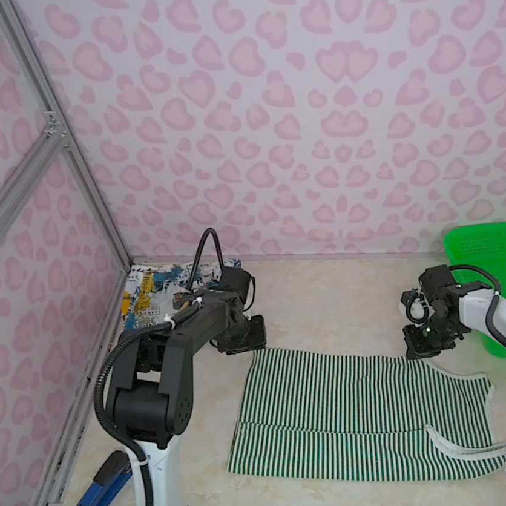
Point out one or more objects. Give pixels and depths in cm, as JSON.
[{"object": "green white striped garment", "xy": [384, 417], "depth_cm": 93.4}, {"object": "blue stapler", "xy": [100, 496], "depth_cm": 80.4}]
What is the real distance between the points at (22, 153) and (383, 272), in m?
0.83
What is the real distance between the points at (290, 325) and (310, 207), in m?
0.30
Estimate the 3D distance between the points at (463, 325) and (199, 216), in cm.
72.6
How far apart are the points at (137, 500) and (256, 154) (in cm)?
74.2
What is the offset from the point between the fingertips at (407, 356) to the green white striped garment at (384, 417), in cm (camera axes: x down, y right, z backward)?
11.6, -6.4, 7.7
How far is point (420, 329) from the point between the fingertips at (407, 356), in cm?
11.1
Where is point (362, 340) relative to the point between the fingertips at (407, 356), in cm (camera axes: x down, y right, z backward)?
-3.0, -9.6, -5.0
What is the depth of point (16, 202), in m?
0.79
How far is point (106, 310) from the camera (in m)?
1.19
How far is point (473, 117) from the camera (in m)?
0.98
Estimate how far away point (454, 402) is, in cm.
94.9
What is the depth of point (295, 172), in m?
1.07
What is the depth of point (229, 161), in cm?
105.3
